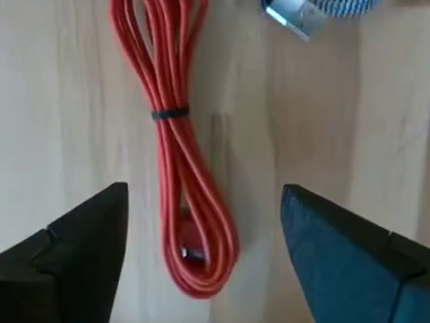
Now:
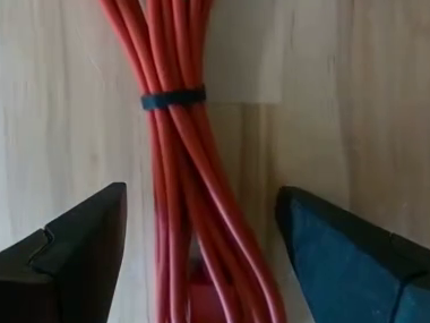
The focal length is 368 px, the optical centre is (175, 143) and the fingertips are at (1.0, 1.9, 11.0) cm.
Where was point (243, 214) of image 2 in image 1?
[212, 179]
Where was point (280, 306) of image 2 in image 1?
[235, 237]
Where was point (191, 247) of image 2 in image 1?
[182, 200]
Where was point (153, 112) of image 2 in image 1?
[158, 122]
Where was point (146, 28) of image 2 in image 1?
[156, 75]
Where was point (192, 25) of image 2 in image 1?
[181, 70]
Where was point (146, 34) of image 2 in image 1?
[154, 75]
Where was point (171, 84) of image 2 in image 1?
[169, 105]
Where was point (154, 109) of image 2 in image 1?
[159, 120]
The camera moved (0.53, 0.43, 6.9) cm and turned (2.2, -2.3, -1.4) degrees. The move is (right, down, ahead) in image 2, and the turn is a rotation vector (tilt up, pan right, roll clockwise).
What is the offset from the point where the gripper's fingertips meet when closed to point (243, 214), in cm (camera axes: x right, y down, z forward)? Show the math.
Match in image 1: (212, 179)
Lens distortion: small
Corrected for the turn = (212, 179) rotated by (-2.2, 2.3, 1.4) degrees = (226, 195)
Shift in y = 195 − 214 = -19 px
Pixels from centre = 195 − 143 = 52 px
Depth = (focal length × move down − pixels from centre × move ahead) ÷ shift = (368 × 0.43 − 52 × 6.9) ÷ (-19) = (158.24 − 358.8) ÷ (-19) = -200.56 ÷ (-19) = 10.6 cm
Right of the camera = (x − centre x) × depth ÷ focal length = (243 − 175) × 10.6 ÷ 368 = 2.0 cm
Down from the camera = (y − centre y) × depth ÷ focal length = (214 − 143) × 10.6 ÷ 368 = 2.0 cm
Offset = (right, down, depth) − fingertips = (2.0, 2.0, 10.6) − (1.0, 1.9, 11.0) = (1.0, 0.1, -0.4) cm
Would the fingertips close on that exact spot? yes
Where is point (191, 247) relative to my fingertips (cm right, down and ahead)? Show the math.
Match in image 1: (182, 200)
Lens distortion: small
Corrected for the turn = (182, 200) rotated by (-2.2, 2.3, 1.4) degrees = (195, 215)
Shift in y = 215 − 247 = -32 px
Pixels from centre = 215 − 143 = 72 px
Depth = (focal length × move down − pixels from centre × move ahead) ÷ shift = (368 × 0.43 − 72 × 6.9) ÷ (-32) = (158.24 − 496.8) ÷ (-32) = -338.56 ÷ (-32) = 10.6 cm
Right of the camera = (x − centre x) × depth ÷ focal length = (191 − 175) × 10.6 ÷ 368 = 0.5 cm
Down from the camera = (y − centre y) × depth ÷ focal length = (247 − 143) × 10.6 ÷ 368 = 3.0 cm
Offset = (right, down, depth) − fingertips = (0.5, 3.0, 10.6) − (1.0, 1.9, 11.0) = (-0.5, 1.1, -0.4) cm
Would the fingertips close on that exact spot? yes
